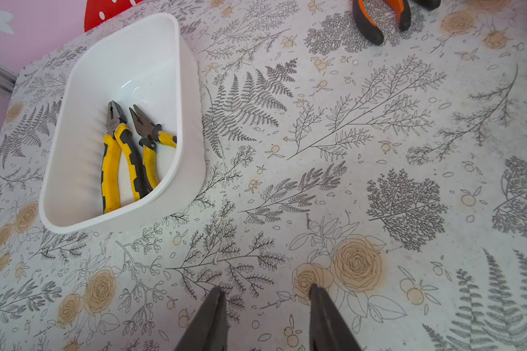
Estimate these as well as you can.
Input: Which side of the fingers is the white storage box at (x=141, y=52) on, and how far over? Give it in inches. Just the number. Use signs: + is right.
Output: -7.2
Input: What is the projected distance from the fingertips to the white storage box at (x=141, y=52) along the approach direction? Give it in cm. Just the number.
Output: 30.4
